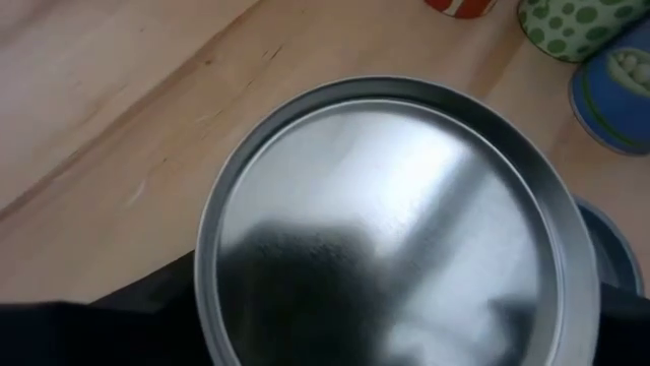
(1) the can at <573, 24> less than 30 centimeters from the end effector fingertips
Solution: yes
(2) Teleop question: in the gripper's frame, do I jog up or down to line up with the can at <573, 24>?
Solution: up
